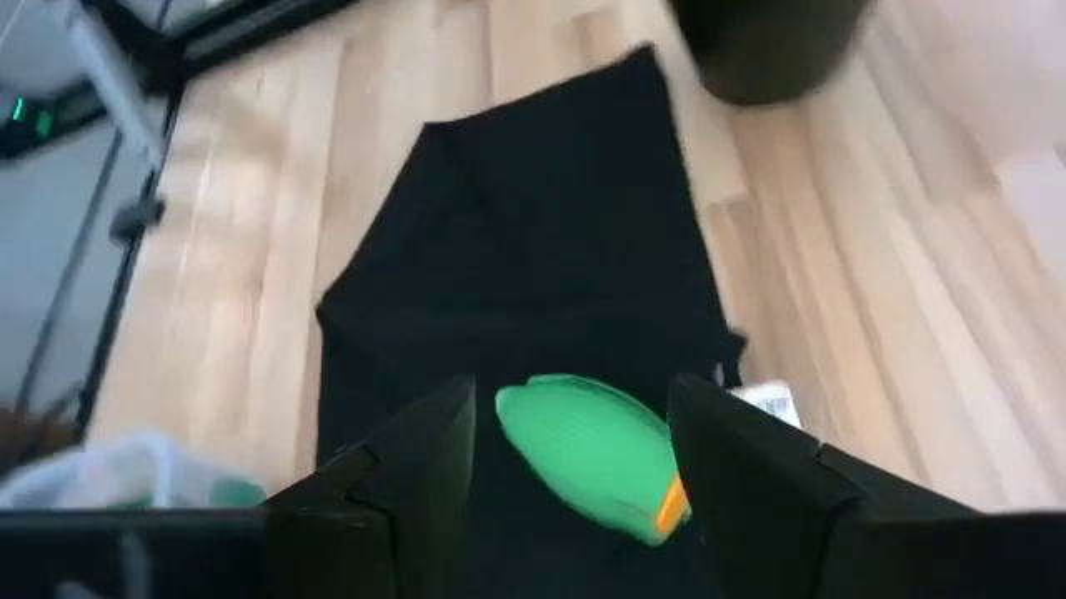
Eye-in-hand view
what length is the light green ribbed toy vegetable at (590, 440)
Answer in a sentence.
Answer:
At its longest, the light green ribbed toy vegetable at (590, 440) measures roughly 3.5 inches.
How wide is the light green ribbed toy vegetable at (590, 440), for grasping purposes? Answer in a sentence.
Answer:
Edge to edge, the light green ribbed toy vegetable at (590, 440) spans 1.9 inches.
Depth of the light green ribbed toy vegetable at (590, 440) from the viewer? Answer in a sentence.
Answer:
The camera sees the light green ribbed toy vegetable at (590, 440) at a depth of 8.2 inches.
